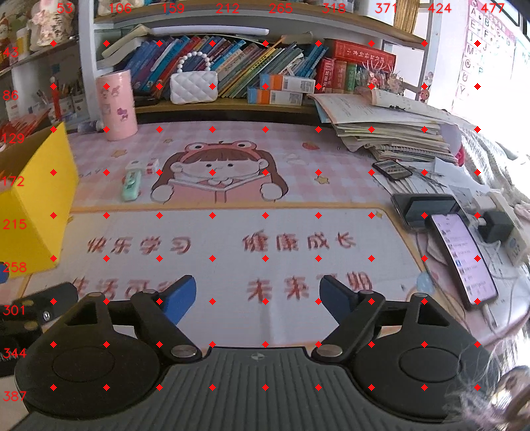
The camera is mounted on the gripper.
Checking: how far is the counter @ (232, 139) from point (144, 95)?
approximately 0.342 meters
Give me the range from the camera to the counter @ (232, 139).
approximately 0.501 meters
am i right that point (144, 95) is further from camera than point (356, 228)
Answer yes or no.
yes
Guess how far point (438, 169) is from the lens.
approximately 0.427 meters
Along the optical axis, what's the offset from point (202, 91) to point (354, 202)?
approximately -0.209 meters
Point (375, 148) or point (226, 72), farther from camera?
point (226, 72)
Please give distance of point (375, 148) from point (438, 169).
approximately 0.159 meters
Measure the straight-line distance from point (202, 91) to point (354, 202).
approximately 0.467 meters
